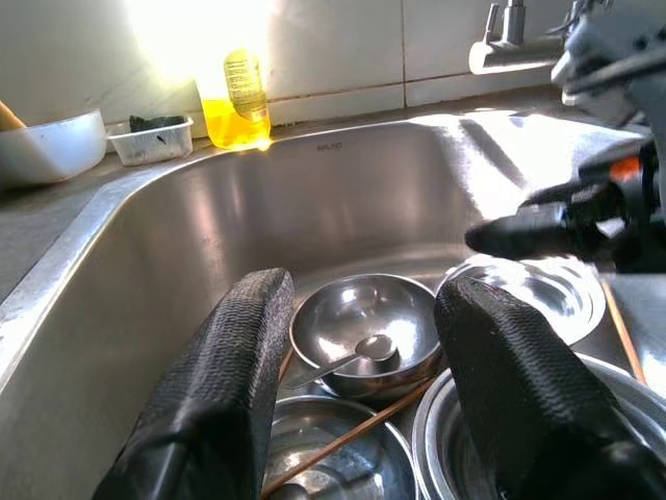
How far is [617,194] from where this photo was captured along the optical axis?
181 millimetres

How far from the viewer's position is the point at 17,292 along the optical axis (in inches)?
8.29

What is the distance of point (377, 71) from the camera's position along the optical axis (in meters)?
0.515

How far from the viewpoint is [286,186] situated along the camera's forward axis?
0.480 metres

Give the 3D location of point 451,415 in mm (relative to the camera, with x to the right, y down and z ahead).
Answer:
(82, 119, 303)

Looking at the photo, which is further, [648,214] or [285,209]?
[285,209]

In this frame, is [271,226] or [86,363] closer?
[86,363]

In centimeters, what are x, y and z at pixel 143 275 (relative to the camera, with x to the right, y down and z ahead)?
(-14.8, 2.0, 32.0)

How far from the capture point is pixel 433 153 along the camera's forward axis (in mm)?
496

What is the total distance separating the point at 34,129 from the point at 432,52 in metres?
0.434

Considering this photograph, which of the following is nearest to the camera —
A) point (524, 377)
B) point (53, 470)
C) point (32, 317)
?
point (524, 377)

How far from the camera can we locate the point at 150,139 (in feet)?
1.356

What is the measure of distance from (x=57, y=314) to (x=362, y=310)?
289 millimetres

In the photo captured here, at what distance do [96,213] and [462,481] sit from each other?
1.023 ft

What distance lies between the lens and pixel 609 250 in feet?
0.609

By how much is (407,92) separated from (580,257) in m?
0.394

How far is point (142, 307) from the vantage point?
30.1 cm

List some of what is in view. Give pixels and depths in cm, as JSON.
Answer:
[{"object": "chopstick", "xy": [357, 429], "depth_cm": 32.4}, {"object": "shallow steel dish", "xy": [541, 286], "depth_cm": 44.3}, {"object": "spoon", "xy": [359, 353], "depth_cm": 40.4}]
